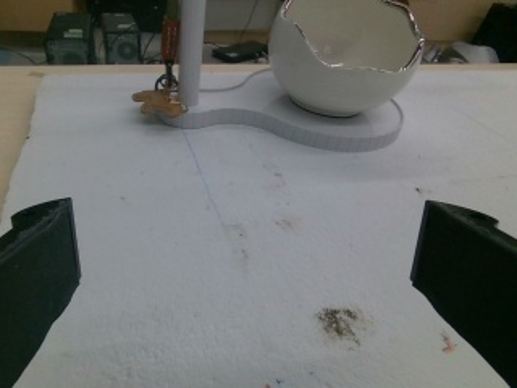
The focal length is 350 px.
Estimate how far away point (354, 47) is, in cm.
37.0
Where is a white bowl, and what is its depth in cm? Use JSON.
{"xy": [343, 55], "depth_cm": 37.5}
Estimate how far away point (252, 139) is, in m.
0.317
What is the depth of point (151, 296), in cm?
18.7
